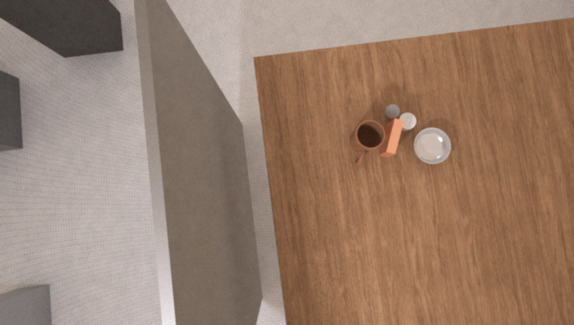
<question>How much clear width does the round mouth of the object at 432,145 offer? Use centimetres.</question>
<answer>9</answer>
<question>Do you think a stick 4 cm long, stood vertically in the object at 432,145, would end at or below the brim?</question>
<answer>no</answer>
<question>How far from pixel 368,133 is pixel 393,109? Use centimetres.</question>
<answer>9</answer>
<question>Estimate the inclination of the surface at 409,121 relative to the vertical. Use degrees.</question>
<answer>90</answer>
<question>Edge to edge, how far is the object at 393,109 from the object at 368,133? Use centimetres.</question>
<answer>6</answer>
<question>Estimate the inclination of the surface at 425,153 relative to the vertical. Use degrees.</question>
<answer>90</answer>
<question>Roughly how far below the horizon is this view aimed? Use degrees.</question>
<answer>84</answer>
